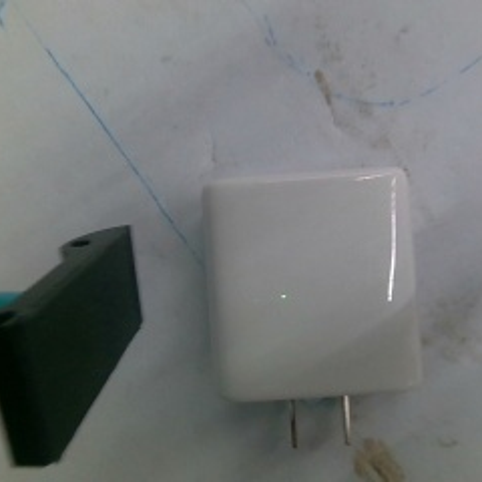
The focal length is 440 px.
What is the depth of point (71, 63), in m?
0.124
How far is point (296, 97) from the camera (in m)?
0.122
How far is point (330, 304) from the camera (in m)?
0.093
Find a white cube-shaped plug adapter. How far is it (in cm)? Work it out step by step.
Position in the image: (310, 231)
Edge pixels: (303, 175), (320, 396)
Size in pixels = sqrt((320 - 303)^2 + (396 - 175)^2) = 222 px
True size ≈ 4.7 cm
Depth = focal length * true size / size in pixels = 440 * 4.7 / 222 = 9.3 cm
